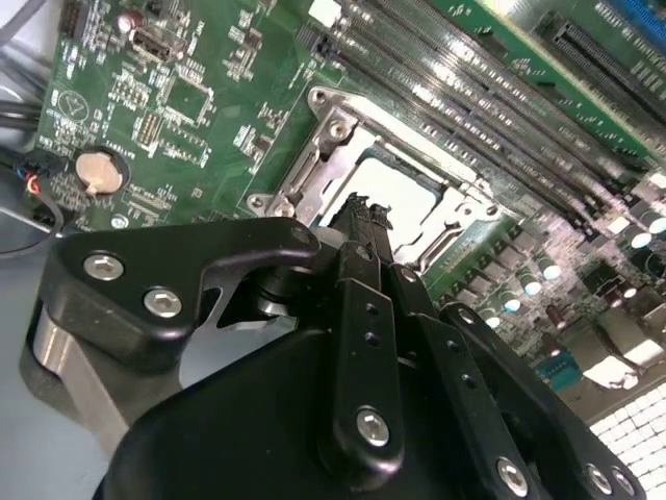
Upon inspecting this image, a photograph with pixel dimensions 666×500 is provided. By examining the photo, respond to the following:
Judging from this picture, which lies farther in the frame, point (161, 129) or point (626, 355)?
point (626, 355)

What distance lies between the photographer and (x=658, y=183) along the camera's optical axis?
168 millimetres

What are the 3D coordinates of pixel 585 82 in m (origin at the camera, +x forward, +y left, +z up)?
(0.158, -0.099, 0.064)

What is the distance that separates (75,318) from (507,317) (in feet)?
0.707

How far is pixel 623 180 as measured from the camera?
0.579 ft

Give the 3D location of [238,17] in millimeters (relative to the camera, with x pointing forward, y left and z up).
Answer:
(150, 34, 85)

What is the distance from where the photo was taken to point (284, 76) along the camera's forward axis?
0.162 m

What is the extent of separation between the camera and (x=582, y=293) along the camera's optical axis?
0.217 m

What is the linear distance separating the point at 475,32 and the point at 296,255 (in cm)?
10.1

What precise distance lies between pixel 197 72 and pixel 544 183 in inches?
6.10

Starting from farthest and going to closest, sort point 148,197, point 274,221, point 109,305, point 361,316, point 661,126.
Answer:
point 148,197
point 661,126
point 274,221
point 361,316
point 109,305

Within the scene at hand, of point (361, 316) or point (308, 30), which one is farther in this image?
point (308, 30)

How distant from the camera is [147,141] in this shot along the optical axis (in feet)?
0.583

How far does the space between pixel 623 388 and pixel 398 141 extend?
178 mm

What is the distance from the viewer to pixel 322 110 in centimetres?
16.7

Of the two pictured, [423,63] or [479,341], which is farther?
[423,63]

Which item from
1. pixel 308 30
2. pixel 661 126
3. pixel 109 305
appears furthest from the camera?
pixel 661 126

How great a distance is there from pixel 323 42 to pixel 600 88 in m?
0.107

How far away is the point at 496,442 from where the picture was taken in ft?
0.229

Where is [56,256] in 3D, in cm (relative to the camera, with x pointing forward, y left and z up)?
(6.8, 4.5, -0.1)

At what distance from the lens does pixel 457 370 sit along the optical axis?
0.084 m

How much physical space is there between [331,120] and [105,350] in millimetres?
125

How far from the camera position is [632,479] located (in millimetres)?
81
